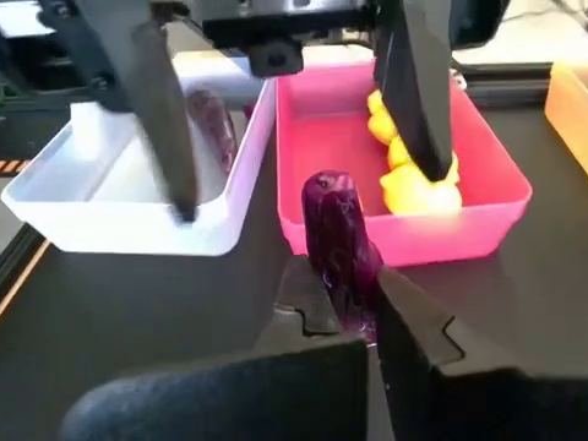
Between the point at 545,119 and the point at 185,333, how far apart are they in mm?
466

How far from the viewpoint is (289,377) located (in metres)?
0.047

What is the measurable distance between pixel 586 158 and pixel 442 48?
0.364 m

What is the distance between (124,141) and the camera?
0.494 meters

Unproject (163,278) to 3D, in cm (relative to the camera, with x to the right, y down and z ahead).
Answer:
(-11.0, 5.0, 35.1)

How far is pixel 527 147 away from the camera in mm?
426

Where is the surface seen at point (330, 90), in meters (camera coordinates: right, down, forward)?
(0.045, -0.160, 0.489)

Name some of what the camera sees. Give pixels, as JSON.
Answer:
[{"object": "purple root", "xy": [342, 245]}]

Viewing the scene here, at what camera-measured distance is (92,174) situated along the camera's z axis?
442 mm

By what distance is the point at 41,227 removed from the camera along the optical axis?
1.140 ft

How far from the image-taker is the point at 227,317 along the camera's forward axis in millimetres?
316

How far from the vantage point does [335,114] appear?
1.663ft

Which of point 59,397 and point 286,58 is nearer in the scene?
point 286,58

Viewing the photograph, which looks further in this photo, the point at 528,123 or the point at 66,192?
the point at 528,123

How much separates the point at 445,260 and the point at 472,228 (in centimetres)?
4.5

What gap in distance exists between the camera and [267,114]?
0.467 meters

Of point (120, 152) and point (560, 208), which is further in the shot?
point (120, 152)

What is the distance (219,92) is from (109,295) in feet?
1.011
